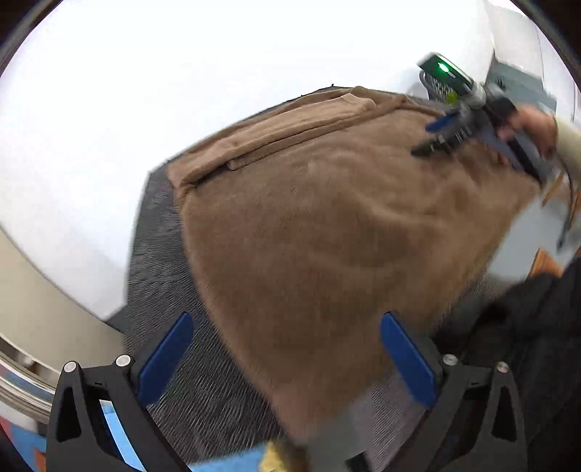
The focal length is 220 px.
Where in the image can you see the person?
(537, 327)

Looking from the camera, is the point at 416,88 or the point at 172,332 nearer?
the point at 172,332

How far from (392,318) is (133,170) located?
2.547 ft

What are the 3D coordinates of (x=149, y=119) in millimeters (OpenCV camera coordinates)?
(-416, -389, 512)

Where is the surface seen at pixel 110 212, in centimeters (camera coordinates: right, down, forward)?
(-60.4, -12.2, 59.4)

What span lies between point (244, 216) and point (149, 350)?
0.174 meters

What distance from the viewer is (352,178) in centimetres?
21.0

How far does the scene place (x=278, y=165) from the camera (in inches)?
10.78

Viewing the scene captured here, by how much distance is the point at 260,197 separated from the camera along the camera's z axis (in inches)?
9.37

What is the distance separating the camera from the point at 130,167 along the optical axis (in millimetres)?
561

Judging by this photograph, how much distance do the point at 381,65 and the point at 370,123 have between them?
83.5 cm

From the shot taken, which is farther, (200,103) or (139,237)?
(200,103)

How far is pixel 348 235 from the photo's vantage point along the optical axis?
0.558 feet

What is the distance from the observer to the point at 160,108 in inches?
20.06

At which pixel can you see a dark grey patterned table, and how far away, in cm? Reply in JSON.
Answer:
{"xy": [160, 254], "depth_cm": 25.7}

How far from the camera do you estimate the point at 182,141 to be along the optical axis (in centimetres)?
61.1

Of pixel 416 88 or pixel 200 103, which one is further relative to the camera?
pixel 416 88

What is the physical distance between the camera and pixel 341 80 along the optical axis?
2.356 feet

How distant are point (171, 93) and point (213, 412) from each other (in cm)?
75.3

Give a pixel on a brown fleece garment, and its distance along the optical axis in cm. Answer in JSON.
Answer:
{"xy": [327, 218], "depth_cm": 18.7}
